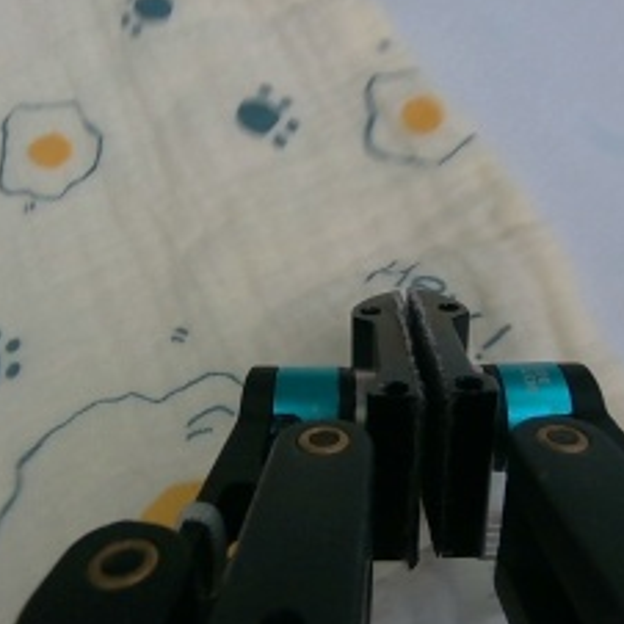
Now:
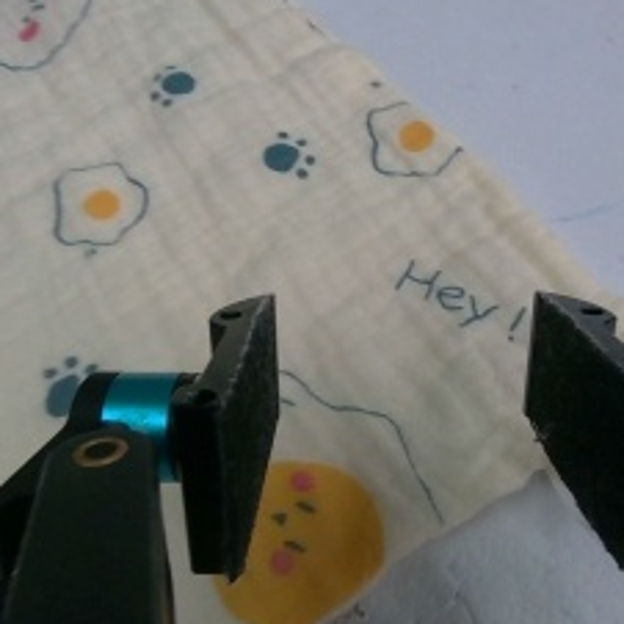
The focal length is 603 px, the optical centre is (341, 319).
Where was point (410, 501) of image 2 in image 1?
hidden
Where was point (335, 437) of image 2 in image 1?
hidden
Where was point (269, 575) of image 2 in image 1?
hidden
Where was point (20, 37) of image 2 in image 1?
out of view
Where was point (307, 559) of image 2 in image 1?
hidden
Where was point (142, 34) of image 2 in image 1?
out of view
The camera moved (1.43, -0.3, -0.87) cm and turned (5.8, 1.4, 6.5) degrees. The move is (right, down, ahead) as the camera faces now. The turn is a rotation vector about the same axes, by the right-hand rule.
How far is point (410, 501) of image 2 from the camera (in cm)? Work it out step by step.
Same point in image 1: hidden, so can't triangulate
Depth by eye ≈ 12.7 cm
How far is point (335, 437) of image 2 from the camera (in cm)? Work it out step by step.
Same point in image 1: hidden, so can't triangulate
Depth by eye ≈ 13.4 cm
